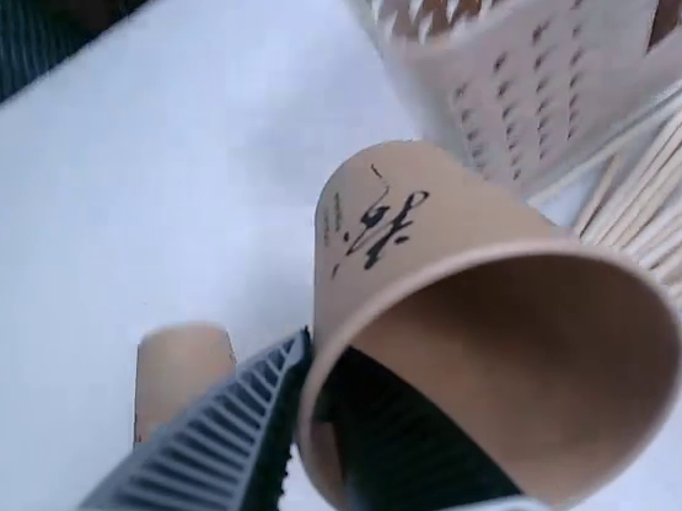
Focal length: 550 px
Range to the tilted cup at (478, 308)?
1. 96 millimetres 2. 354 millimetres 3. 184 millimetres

3

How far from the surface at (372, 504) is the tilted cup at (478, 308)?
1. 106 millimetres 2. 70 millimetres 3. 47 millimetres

1

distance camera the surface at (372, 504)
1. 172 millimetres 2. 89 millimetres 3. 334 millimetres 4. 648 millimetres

2

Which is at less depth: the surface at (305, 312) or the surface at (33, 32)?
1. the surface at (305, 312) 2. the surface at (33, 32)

1

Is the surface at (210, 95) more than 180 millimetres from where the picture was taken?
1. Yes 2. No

1

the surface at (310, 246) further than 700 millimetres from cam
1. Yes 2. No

2

